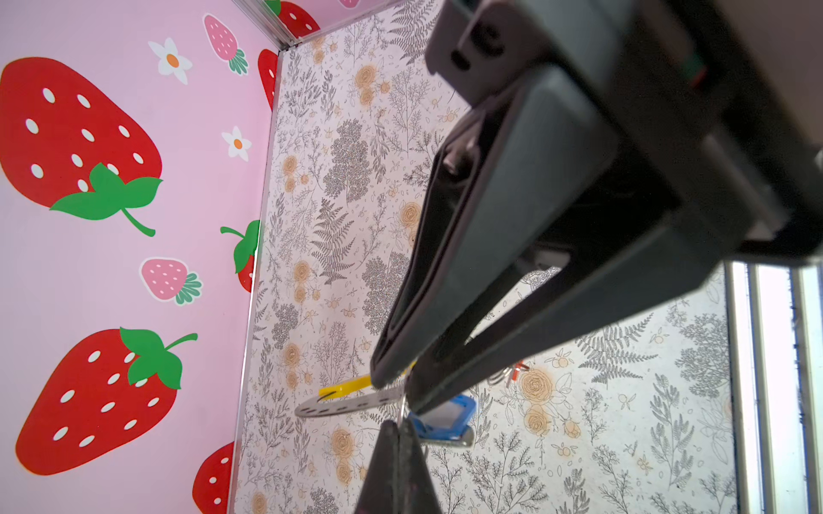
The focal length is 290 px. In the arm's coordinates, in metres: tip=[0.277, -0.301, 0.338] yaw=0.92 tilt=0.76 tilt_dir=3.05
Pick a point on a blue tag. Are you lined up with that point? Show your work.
Blue tag: at (447, 416)
Spot straight below the gripper: (508, 347)
Offset right in the image ~ 0.007 m, ignoring height (the point only appears left of the landing spot because of the viewpoint)
Offset up in the image ~ -0.002 m
Image right, in the arm's axes = (cos(yaw), sin(yaw)) = (cos(0.92), sin(0.92)) = (0.606, 0.796)
Image up, in the arm's axes = (-sin(yaw), cos(yaw)) = (-0.796, 0.606)
Move = offset right * image right + offset up * image up = 0.007 * (0.606, 0.796) + (-0.002) * (-0.796, 0.606) = (0.006, 0.004) m
New position = tip + move = (0.277, -0.301) + (0.006, 0.004) = (0.283, -0.297) m
Length of the move = sqrt(0.006**2 + 0.004**2) = 0.007 m
Lined up (within 0.02 m)? 0.007 < 0.02, so yes
